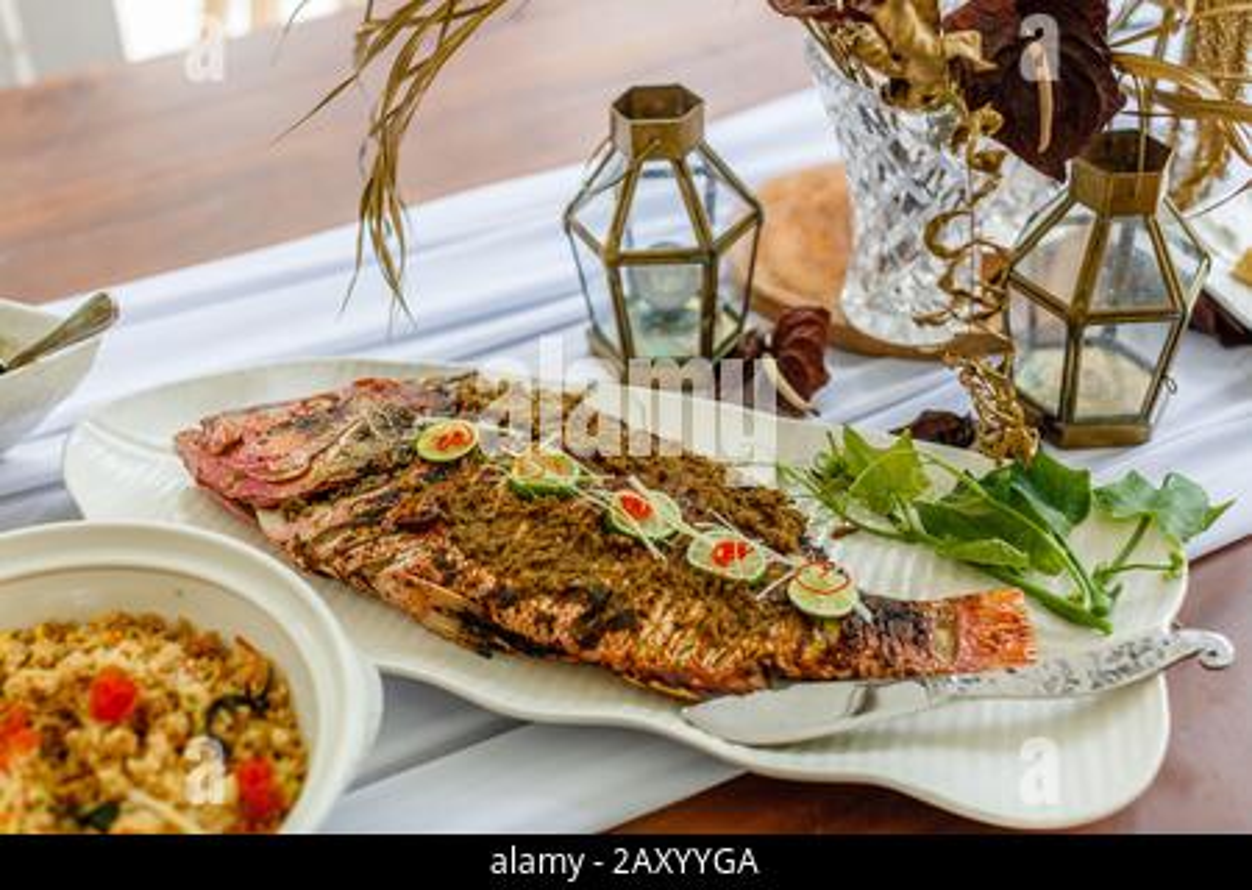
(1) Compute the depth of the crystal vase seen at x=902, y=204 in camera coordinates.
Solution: 5 feet
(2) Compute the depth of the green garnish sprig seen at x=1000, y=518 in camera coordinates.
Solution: 4 feet
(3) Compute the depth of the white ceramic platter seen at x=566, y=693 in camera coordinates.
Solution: 4 feet
